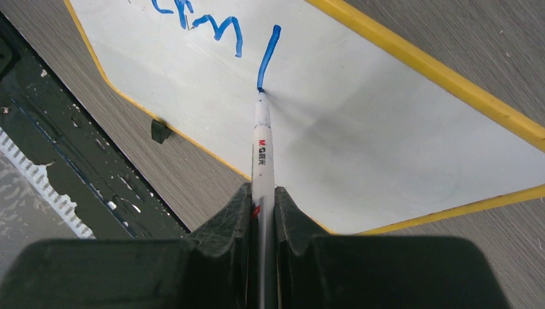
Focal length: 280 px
In this image, the depth of pixel x=76, y=132 is roughly 13.4 inches.
Seen from the camera, of pixel x=442, y=118 and pixel x=115, y=132 the further one is pixel x=115, y=132.
Looking at pixel x=294, y=85 and pixel x=229, y=118, the one further back is pixel x=229, y=118.
From the viewpoint of this photo, pixel x=263, y=93 is 6.4 inches away.
Relative to the camera, pixel x=445, y=80 sits at a depth of 4.2 inches.
The distance separating pixel x=263, y=93 and pixel x=76, y=132 is roughly 11.6 inches.
